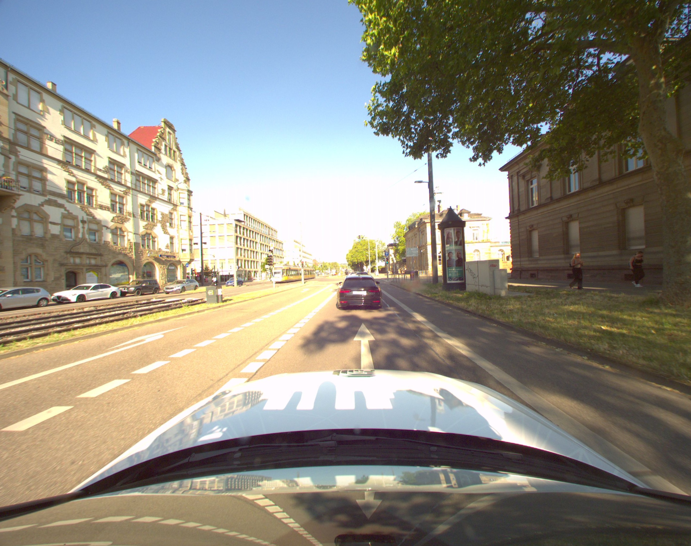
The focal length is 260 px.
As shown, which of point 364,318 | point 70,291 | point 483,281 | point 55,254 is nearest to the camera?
point 364,318

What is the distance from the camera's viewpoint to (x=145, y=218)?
3317 centimetres

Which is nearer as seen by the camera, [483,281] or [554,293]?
[554,293]

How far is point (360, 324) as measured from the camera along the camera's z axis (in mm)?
7441

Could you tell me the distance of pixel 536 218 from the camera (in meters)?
19.3

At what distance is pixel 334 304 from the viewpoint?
1234 cm

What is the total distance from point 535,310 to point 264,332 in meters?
7.71

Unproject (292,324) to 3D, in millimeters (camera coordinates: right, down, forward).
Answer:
(-1693, 1547, 7610)

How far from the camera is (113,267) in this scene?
29358 millimetres

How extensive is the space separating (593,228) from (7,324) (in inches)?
1120

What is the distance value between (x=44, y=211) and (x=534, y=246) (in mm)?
40901

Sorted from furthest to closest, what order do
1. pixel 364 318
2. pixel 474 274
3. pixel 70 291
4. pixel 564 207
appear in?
pixel 70 291
pixel 564 207
pixel 474 274
pixel 364 318

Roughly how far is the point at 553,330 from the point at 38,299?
94.6 feet

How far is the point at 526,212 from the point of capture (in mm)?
20412

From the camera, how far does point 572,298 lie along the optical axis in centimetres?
897

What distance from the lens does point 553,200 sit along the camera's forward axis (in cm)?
1742

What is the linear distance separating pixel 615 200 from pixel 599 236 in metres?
1.97

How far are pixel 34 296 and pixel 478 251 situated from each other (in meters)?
56.3

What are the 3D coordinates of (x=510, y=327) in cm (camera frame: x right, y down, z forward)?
(407, 140, 655)

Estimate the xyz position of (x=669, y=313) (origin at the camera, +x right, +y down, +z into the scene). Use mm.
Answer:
(7253, 933, 5886)

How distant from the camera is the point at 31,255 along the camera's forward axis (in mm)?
21434

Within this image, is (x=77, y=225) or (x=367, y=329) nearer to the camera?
(x=367, y=329)
